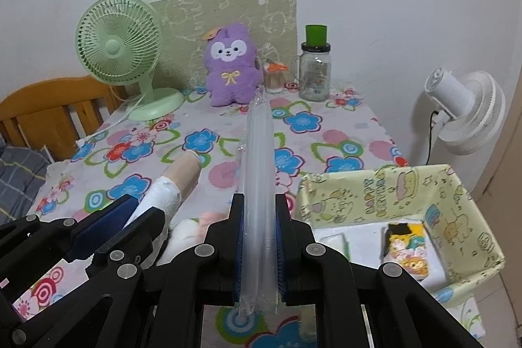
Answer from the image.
[request] Estimate depth: the white fan. Answer in millimeters. No need to be exact.
[reply] 532 millimeters
[request] In this image, is the purple plush narrower than 200 millimeters? True or false?
[reply] True
[request] What is the distance between the white fan near column 466, row 122 and the purple plush near column 233, row 78, measured point to point in millimeters? No need to be exact.
[reply] 672 millimeters
[request] Find the depth of the purple plush. Answer in millimeters. No need to be exact.
[reply] 583 millimeters
